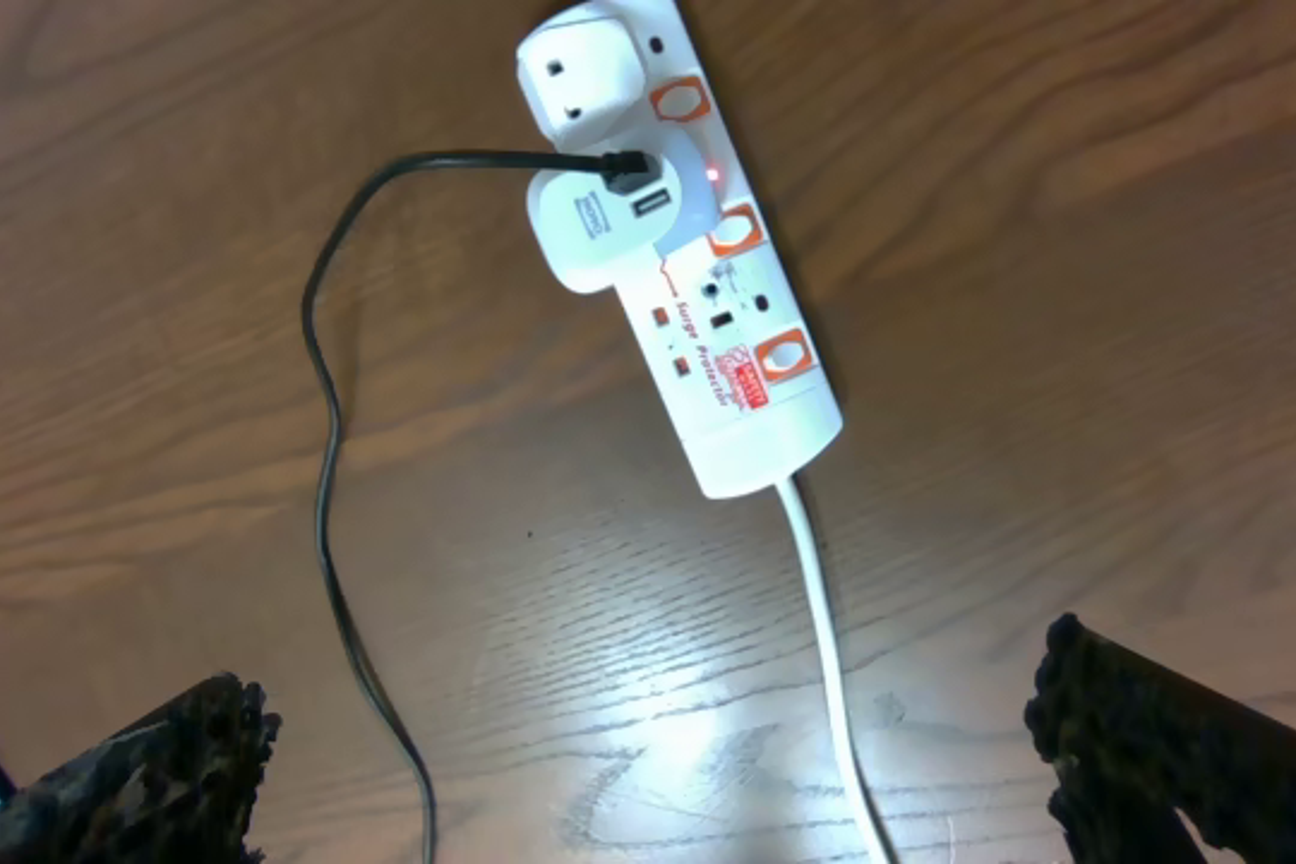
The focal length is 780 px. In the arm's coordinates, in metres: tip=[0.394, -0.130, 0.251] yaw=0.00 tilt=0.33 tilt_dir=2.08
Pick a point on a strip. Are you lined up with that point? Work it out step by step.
Strip: pixel (730, 361)
Spot straight below the gripper: (714, 435)
Error right in the image ≈ 0.006 m
Error up in the image ≈ 0.031 m
Image right, in the arm's axes = (cos(yaw), sin(yaw)) = (cos(0.00), sin(0.00)) = (1.000, 0.000)
Image up, in the arm's axes = (-sin(yaw), cos(yaw)) = (0.000, 1.000)
Move = error right · image right + error up · image up = 0.006 · (1.000, 0.000) + 0.031 · (0.000, 1.000) = (0.006, 0.031) m
New position = tip + move = (0.394, -0.130) + (0.006, 0.031) = (0.400, -0.099) m
Distance to move = √(0.006² + 0.031²) = 0.032 m
Lined up (within 0.02 m)? 0.032 ≥ 0.02, so no
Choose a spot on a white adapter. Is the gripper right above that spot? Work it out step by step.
White adapter: pixel (603, 222)
Spot straight below the gripper: (714, 435)
Error right in the image ≈ -0.040 m
Error up in the image ≈ 0.083 m
Image right, in the arm's axes = (cos(yaw), sin(yaw)) = (cos(0.00), sin(0.00)) = (1.000, 0.000)
Image up, in the arm's axes = (-sin(yaw), cos(yaw)) = (0.000, 1.000)
Move = error right · image right + error up · image up = -0.040 · (1.000, 0.000) + 0.083 · (0.000, 1.000) = (-0.040, 0.083) m
New position = tip + move = (0.394, -0.130) + (-0.040, 0.083) = (0.354, -0.047) m
Distance to move = √((-0.040)² + 0.083²) = 0.092 m
Lined up (within 0.02 m)? 0.092 ≥ 0.02, so no
